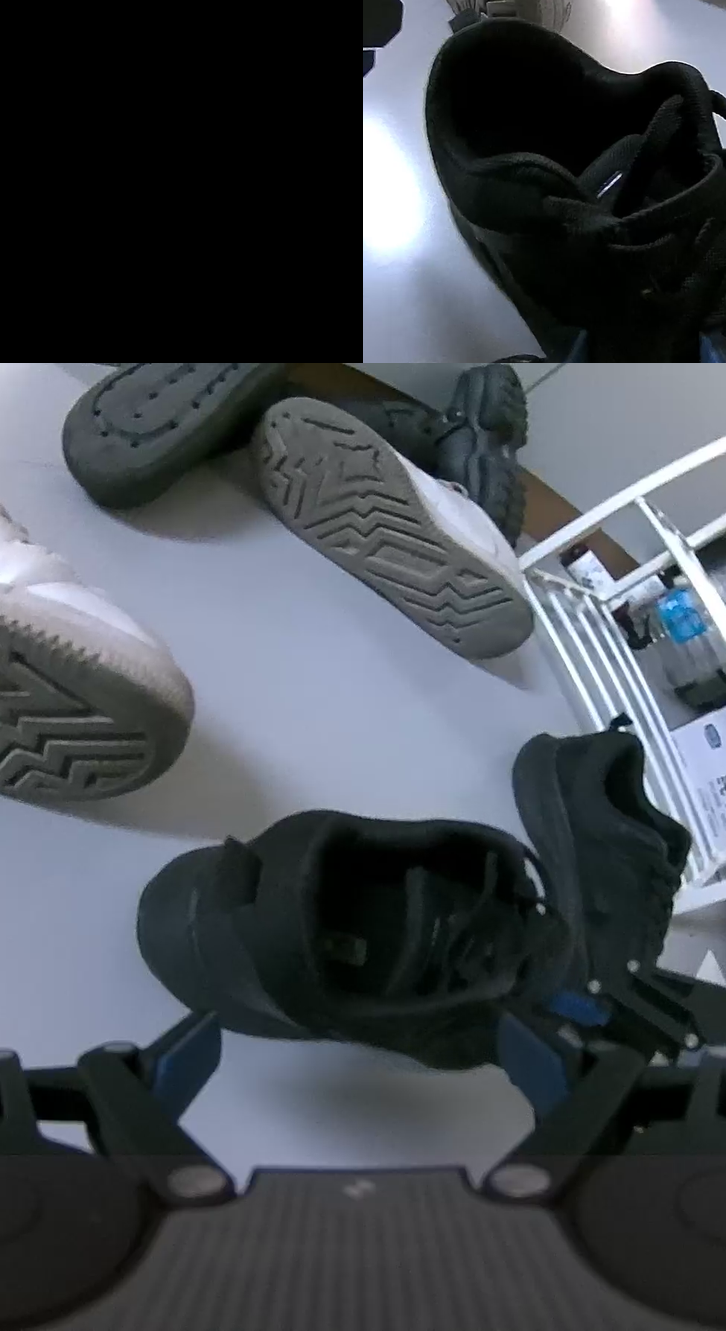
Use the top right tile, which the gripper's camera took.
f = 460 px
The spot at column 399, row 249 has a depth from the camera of 26.2cm.
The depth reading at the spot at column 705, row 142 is 13.2cm.
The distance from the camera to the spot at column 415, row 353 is 22.1cm.
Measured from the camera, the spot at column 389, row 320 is 23.4cm away.
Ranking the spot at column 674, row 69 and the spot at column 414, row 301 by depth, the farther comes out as the spot at column 414, row 301.
